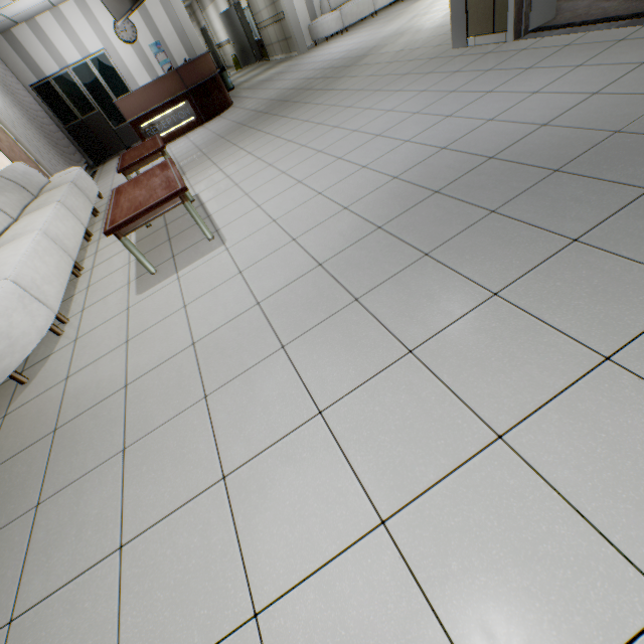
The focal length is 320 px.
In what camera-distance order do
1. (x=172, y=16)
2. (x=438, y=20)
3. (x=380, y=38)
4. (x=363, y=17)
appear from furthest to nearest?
(x=363, y=17), (x=172, y=16), (x=380, y=38), (x=438, y=20)

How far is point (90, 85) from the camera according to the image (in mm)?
8945

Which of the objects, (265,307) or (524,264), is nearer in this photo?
(524,264)

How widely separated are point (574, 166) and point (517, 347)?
144 cm

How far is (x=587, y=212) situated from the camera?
1.68 metres

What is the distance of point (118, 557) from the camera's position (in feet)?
4.36

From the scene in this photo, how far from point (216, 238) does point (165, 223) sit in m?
1.33

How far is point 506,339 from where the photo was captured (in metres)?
1.37

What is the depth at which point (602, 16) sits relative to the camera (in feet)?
11.4

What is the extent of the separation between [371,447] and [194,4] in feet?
86.5

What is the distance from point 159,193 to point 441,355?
2826 millimetres

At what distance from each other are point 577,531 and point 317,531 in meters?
0.78

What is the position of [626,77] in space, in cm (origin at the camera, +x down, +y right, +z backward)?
(-185, 231, -245)

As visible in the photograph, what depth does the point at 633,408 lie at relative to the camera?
1.05 m

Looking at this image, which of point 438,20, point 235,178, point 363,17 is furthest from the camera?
point 363,17

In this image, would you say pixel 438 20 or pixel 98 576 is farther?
pixel 438 20

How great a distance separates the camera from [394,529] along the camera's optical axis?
106 centimetres

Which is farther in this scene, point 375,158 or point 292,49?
point 292,49

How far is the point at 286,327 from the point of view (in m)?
1.92

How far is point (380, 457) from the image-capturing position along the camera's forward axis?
123 centimetres

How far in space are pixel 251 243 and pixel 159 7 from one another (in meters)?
11.1

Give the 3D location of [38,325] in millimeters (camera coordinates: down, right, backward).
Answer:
(29, -2337, -2656)

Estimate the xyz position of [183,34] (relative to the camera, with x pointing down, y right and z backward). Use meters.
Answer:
(-8.57, -4.13, -9.61)
